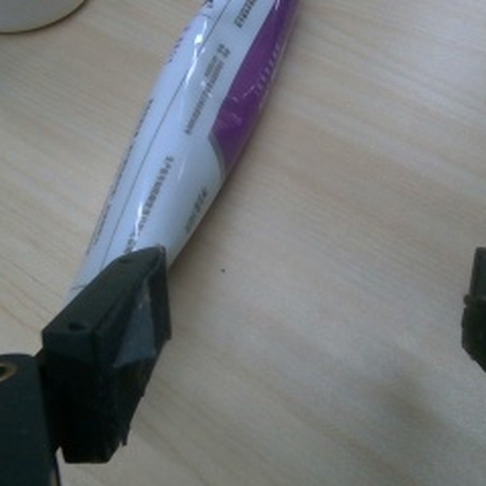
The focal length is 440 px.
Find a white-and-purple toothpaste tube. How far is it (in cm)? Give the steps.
Location: (203, 106)
Opposite edges: (138, 128), (230, 170)
Apparent size = √((230 − 138)² + (170 − 128)²) = 101 px
Physical size ≈ 3.1 cm
Distance = focal length × physical size / apparent size = 440 × 3.1 / 101 = 13.5 cm
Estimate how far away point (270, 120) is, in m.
0.176
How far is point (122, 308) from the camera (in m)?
0.069
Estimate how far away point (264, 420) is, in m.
0.123
